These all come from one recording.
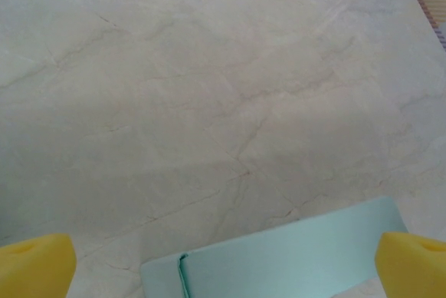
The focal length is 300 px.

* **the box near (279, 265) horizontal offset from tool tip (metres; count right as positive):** 0.028
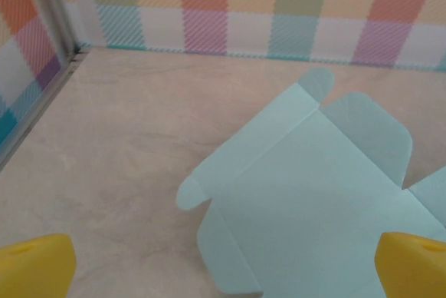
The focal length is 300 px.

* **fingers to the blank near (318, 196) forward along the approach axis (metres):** 0.136
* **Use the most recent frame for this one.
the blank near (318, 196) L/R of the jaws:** right
